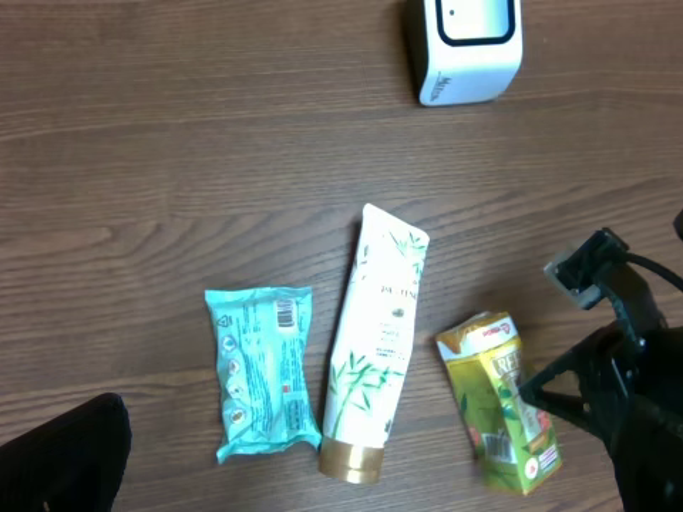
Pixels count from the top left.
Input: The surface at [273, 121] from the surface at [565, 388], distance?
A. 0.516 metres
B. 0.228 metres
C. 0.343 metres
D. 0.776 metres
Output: C. 0.343 metres
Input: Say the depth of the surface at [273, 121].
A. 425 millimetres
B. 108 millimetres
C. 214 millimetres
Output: A. 425 millimetres
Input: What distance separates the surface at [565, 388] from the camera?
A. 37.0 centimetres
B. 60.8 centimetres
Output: A. 37.0 centimetres
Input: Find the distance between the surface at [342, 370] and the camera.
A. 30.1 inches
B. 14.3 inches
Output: B. 14.3 inches
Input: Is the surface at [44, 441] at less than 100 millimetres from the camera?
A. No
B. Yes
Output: B. Yes
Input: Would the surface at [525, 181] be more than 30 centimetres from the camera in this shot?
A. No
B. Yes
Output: B. Yes
